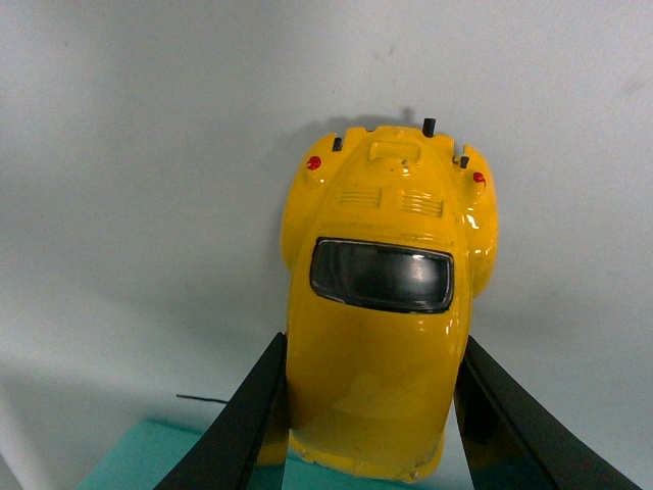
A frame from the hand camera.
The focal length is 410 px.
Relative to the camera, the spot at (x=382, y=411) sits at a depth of 7.7 cm.
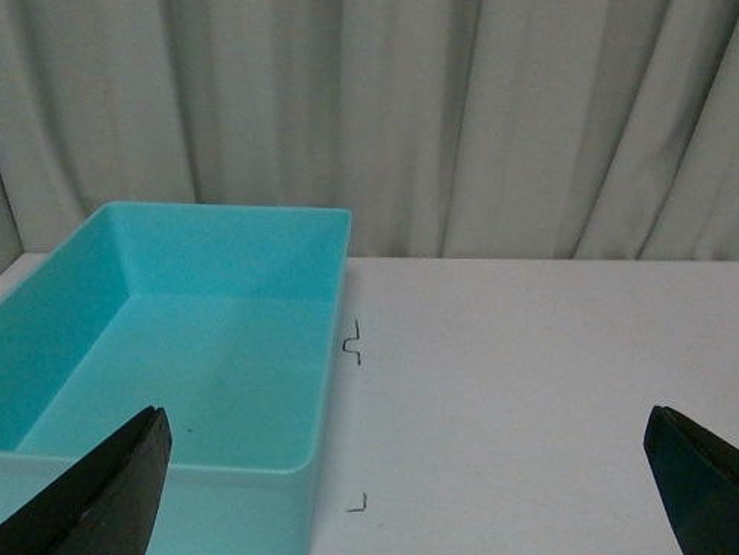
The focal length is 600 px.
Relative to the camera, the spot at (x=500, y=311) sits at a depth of 62.2 cm.
